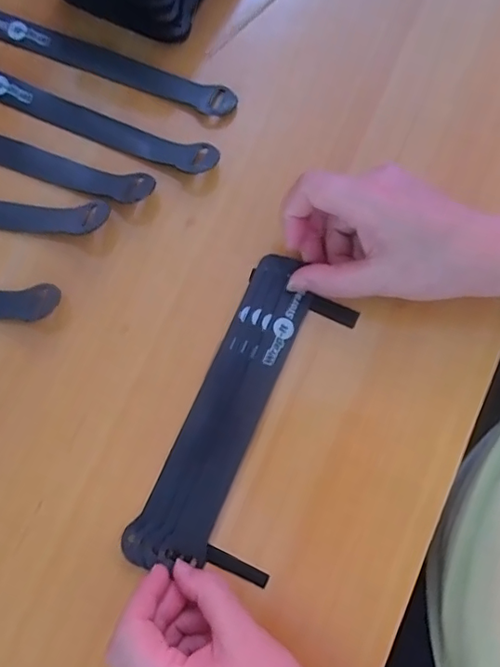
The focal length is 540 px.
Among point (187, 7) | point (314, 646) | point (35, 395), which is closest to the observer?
point (314, 646)

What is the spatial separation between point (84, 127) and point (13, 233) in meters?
0.09

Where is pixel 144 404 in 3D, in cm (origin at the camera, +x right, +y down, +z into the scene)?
(-6.2, 4.2, 31.3)

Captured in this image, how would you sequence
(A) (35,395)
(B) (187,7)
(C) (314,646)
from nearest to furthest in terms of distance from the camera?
(C) (314,646) → (A) (35,395) → (B) (187,7)

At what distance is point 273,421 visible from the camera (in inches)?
12.97

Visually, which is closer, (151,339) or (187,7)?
(151,339)

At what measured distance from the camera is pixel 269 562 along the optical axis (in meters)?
0.30

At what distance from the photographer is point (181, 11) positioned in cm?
36.8

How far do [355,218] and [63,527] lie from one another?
0.779 feet

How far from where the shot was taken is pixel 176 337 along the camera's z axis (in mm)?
328

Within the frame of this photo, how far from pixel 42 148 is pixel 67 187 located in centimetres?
3.5

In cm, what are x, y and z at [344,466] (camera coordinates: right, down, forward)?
(5.7, 8.1, 32.3)

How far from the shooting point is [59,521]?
29.8cm

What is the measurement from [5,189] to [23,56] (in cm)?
10.2

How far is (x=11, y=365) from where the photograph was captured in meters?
0.32

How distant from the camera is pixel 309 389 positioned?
332mm

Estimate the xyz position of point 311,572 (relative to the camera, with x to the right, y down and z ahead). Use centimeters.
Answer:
(3.5, 13.7, 30.2)

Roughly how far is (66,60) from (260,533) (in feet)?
1.13

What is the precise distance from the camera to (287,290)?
0.33 m

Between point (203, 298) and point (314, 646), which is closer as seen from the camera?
point (314, 646)

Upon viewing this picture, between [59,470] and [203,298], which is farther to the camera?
[203,298]

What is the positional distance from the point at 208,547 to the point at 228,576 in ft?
0.07

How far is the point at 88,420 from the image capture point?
310 millimetres
